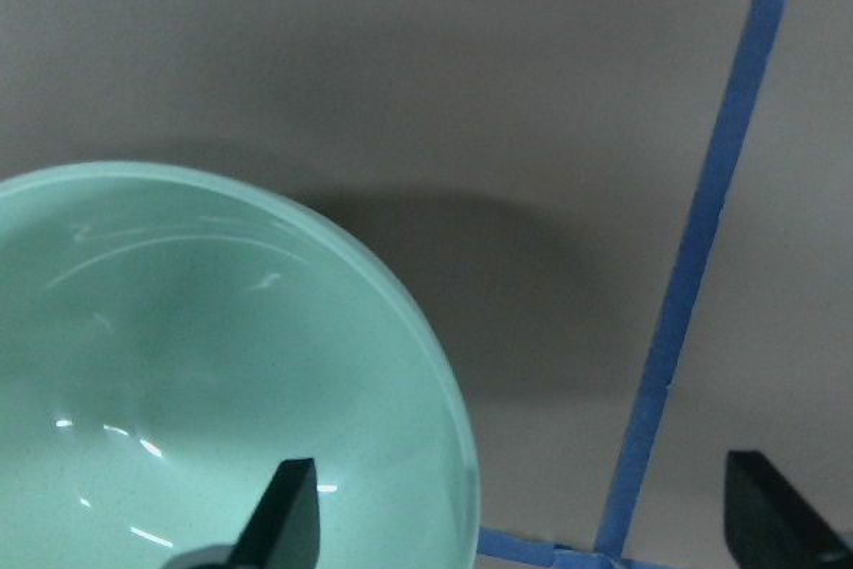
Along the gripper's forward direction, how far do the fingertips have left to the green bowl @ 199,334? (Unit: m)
0.049

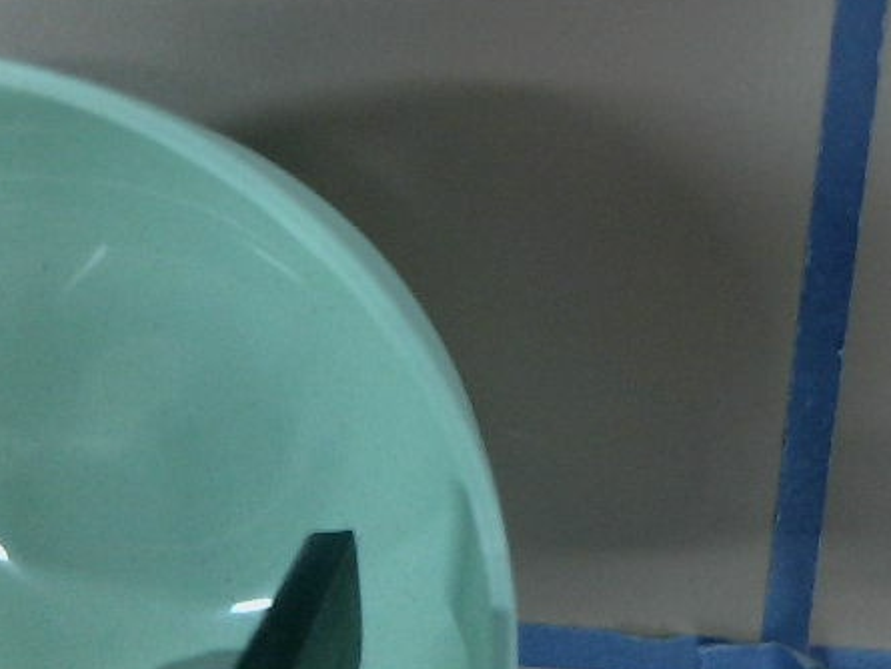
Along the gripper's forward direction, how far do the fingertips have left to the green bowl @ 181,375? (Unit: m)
0.024

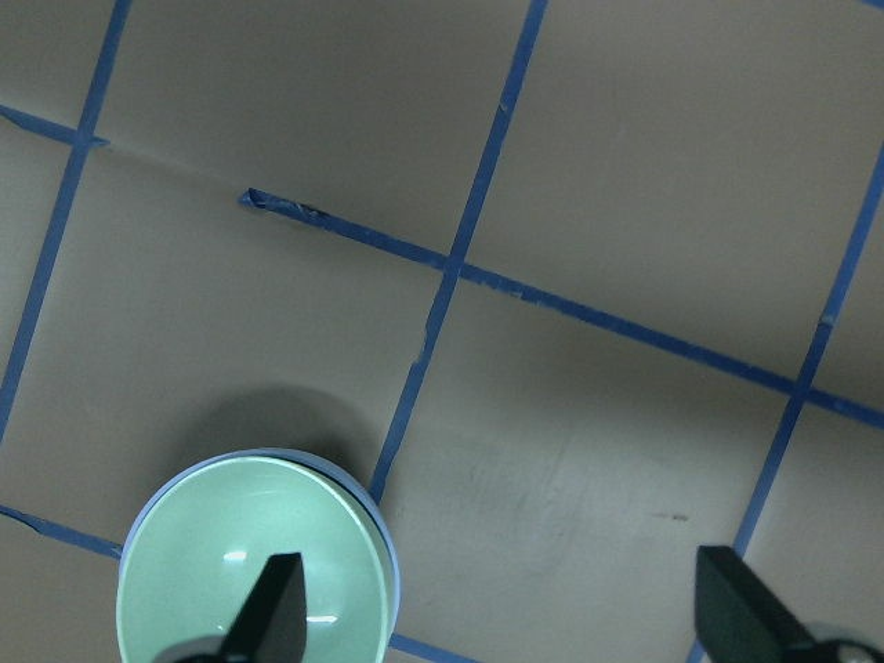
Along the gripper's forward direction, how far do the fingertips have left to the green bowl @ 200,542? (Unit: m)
0.216

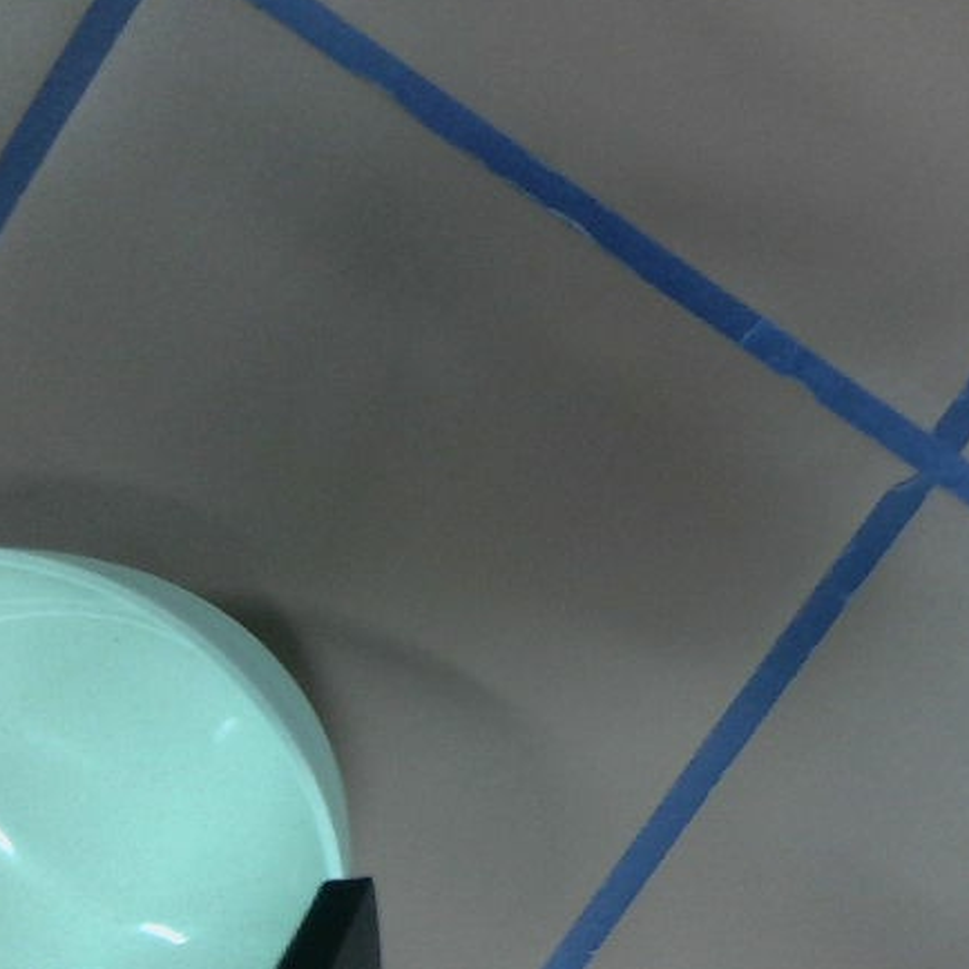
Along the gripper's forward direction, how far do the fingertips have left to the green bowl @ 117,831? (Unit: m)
0.111

